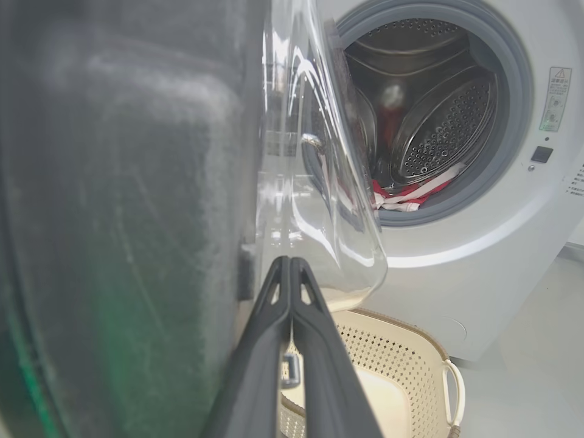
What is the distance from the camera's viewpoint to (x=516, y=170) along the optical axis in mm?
402

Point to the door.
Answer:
[96,212]

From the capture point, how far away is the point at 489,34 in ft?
1.08

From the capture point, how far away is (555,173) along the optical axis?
1.263 feet

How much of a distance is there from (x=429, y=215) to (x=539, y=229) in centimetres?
14.5

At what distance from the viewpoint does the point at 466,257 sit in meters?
0.46

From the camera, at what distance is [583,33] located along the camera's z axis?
0.993ft

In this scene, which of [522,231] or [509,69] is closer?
[509,69]

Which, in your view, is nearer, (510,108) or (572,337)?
(510,108)

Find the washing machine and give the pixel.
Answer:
[474, 267]

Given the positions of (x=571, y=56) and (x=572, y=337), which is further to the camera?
(x=572, y=337)

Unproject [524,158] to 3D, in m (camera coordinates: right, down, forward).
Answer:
(0.307, -0.080, 0.393)

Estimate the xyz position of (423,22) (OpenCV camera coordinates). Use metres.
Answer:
(0.155, -0.232, 0.346)

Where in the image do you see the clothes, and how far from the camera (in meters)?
(409, 196), 0.485 meters

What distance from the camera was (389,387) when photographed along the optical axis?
1.709 ft

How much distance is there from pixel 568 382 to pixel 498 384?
6.71 inches

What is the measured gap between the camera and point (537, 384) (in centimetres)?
58.4

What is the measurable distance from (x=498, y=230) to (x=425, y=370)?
0.806 feet

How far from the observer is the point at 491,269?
0.47m

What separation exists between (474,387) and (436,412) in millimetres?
186
